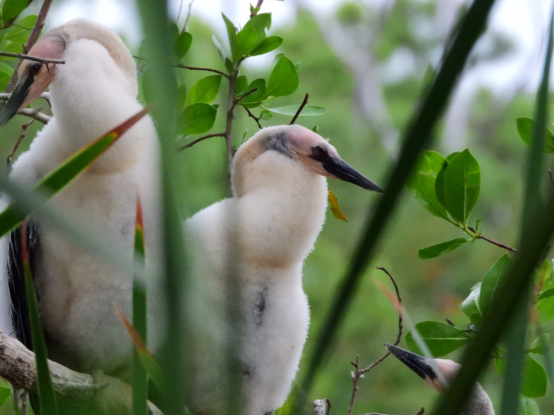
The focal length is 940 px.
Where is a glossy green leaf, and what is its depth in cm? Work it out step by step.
Location: (462, 185)
Edges: (458, 221), (466, 149)
Size in the image = √((466 - 458)² + (221 - 149)²) = 72 px
Real size ≈ 5.8 cm
Distance from the camera = focal length · real size / size in the image = 940 · 5.8 / 72 = 75.7 cm
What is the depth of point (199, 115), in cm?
74.1
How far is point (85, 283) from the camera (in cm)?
69.7
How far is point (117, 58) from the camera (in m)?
0.752
